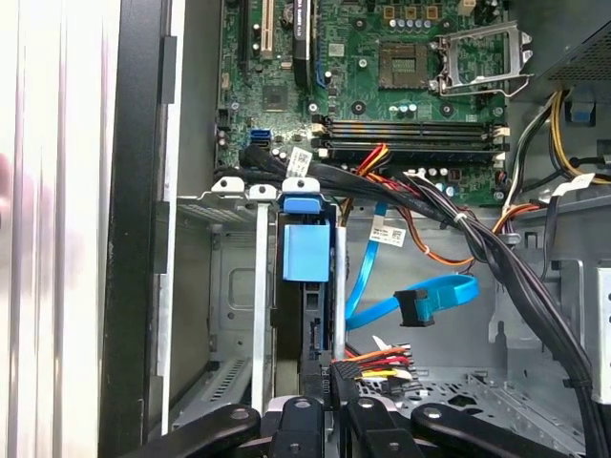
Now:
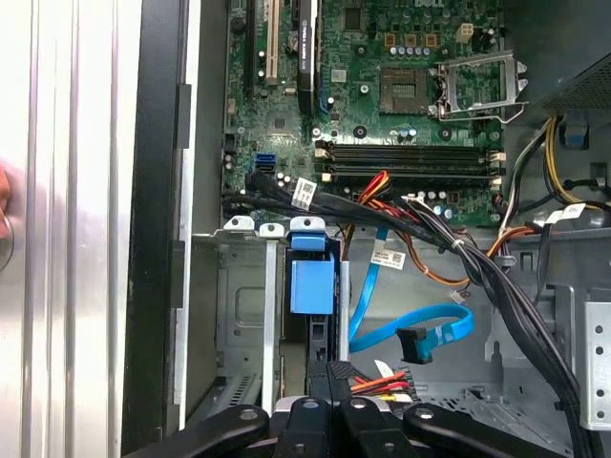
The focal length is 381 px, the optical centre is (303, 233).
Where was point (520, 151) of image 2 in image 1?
[525, 127]
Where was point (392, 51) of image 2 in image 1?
[392, 23]
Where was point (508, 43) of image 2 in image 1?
[512, 15]
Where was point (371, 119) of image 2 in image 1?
[370, 95]
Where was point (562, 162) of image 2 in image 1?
[568, 140]
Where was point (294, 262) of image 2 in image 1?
[287, 227]
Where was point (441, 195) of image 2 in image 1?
[442, 171]
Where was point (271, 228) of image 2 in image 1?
[262, 190]
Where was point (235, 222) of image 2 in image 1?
[224, 184]
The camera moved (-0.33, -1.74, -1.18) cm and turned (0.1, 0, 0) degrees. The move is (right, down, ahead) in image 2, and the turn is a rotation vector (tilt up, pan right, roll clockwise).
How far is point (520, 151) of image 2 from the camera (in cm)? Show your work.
Match in image 1: (525, 127)
Lens distortion: small
Without the rotation = (525, 127) rotated by (-0.1, 0, 0) degrees = (525, 128)
Disparity in y = 128 - 151 = -23 px
Pixels from centre = 128 - 233 = -105 px
Depth = (focal length * move down - pixels from centre * move ahead) / disparity = (381 * (-1.74) - (-105) * (-1.18)) / (-23) = (-662.94 - 123.9) / (-23) = -786.84 / (-23) = 34.2 cm
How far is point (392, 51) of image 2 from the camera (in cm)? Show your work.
Match in image 1: (392, 23)
Lens distortion: small
Without the rotation = (392, 23) rotated by (-0.1, 0, 0) degrees = (392, 24)
Disparity in y = 24 - 51 = -27 px
Pixels from centre = 24 - 233 = -209 px
Depth = (focal length * move down - pixels from centre * move ahead) / disparity = (381 * (-1.74) - (-209) * (-1.18)) / (-27) = (-662.94 - 246.62) / (-27) = -909.56 / (-27) = 33.7 cm
